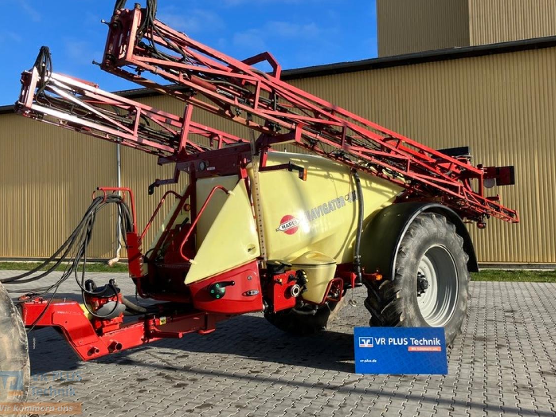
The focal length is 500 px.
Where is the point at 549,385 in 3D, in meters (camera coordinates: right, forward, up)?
(2.40, 4.40, -1.56)

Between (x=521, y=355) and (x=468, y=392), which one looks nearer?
(x=468, y=392)

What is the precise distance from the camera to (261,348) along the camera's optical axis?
594 cm

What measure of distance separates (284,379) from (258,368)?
447 millimetres

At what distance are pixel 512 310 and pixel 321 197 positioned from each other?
15.2ft

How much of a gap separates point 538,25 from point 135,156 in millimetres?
14693

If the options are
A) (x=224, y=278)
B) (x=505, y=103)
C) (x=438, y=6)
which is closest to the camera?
(x=224, y=278)

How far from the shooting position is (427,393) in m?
4.26

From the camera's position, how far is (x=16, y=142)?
17.6 metres

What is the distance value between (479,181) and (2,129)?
55.9ft

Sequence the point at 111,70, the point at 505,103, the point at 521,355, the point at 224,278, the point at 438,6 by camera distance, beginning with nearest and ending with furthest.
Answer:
the point at 111,70
the point at 224,278
the point at 521,355
the point at 505,103
the point at 438,6

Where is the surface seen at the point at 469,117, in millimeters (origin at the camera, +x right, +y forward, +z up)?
(5053, 13059, 2415)

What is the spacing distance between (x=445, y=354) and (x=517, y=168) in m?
9.50

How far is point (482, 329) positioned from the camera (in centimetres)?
664

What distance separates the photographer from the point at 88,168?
16.7m

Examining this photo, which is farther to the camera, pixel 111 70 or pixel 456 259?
pixel 456 259

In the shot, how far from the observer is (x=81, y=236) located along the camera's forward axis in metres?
4.12

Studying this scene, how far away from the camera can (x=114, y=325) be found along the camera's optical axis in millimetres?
4212

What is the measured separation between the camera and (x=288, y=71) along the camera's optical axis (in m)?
14.4

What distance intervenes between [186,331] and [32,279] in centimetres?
136

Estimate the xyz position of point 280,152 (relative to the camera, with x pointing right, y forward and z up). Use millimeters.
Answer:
(27, 5297, 602)

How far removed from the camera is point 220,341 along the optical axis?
632 centimetres
